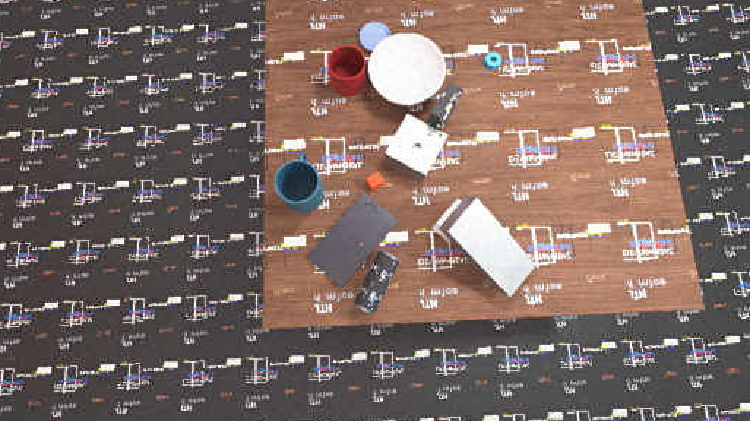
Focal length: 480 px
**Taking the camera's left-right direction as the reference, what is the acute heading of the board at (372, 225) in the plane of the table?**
49°

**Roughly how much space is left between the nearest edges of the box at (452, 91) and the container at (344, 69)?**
7.3 inches

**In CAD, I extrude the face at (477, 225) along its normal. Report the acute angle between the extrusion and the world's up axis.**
26°

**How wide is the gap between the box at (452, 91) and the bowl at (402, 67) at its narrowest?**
0.7 inches

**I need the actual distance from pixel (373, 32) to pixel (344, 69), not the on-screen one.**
5.0 inches

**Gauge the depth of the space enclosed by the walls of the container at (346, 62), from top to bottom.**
3.5 inches

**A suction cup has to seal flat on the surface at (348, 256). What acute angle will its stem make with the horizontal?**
90°

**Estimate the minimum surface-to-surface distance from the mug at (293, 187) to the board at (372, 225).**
2.3 inches

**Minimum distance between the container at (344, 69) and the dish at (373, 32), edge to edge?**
2.0 inches

